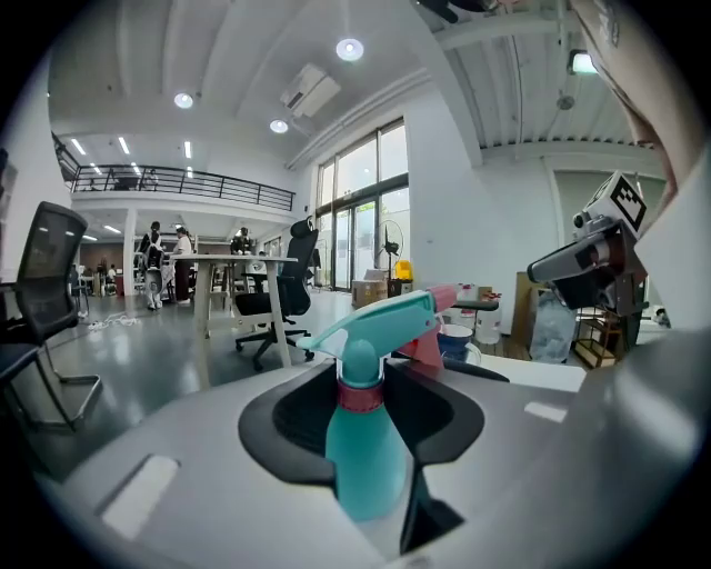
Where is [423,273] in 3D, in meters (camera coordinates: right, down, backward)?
(1.117, -0.135, -2.776)

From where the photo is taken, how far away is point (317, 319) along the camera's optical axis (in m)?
2.209

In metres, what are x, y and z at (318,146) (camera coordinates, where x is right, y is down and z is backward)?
(-1.262, -4.239, -4.331)

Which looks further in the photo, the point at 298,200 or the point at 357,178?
the point at 298,200

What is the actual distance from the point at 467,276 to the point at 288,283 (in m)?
2.438

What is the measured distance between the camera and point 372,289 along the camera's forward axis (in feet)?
9.586

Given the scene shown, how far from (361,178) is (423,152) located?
6.100 ft

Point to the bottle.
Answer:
(362, 446)

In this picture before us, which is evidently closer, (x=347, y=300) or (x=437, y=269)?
(x=437, y=269)

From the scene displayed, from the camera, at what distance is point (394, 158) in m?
3.323

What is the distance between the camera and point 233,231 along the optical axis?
5.819 metres

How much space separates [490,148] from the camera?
179.2 cm

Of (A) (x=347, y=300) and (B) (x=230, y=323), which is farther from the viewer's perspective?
(A) (x=347, y=300)

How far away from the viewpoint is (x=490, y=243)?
203.9 cm

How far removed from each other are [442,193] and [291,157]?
5.779 meters

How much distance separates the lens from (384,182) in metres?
3.440

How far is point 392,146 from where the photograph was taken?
10.906ft

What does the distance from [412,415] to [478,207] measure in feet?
9.690
